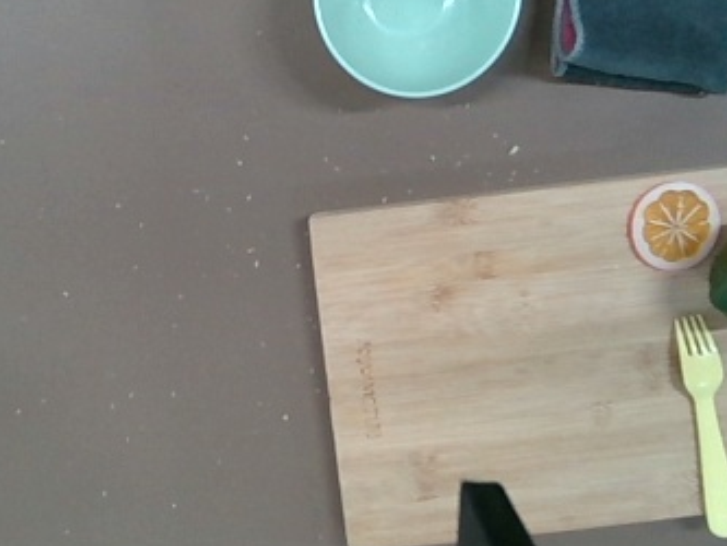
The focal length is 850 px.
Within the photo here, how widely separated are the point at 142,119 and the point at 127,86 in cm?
2.3

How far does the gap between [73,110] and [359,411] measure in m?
0.276

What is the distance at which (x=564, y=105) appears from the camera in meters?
0.557

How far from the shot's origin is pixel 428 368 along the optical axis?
0.577 metres

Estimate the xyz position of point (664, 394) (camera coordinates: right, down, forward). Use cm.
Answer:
(19.8, 7.9, 59.4)

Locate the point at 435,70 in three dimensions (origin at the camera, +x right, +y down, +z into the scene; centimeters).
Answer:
(4.3, -12.3, 51.1)

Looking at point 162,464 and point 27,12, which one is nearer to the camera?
point 27,12

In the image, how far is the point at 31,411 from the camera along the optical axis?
579 millimetres

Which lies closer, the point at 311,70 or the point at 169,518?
the point at 311,70

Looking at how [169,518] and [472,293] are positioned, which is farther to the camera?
[169,518]

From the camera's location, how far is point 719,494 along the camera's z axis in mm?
609

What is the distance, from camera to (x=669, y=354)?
587mm

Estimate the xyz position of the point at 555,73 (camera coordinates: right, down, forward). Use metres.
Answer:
(0.120, -0.126, 0.537)

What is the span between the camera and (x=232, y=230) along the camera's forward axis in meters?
0.560

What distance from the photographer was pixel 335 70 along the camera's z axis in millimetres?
540

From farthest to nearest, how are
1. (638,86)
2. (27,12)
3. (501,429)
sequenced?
(501,429)
(638,86)
(27,12)

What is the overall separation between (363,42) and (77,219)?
0.728 ft

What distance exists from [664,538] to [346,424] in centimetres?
24.3

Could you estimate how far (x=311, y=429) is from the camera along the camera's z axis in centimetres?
59.7

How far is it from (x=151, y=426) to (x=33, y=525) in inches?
4.54

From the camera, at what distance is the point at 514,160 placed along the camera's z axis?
0.563 meters

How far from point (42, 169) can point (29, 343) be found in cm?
12.2

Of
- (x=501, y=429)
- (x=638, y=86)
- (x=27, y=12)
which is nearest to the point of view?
(x=27, y=12)
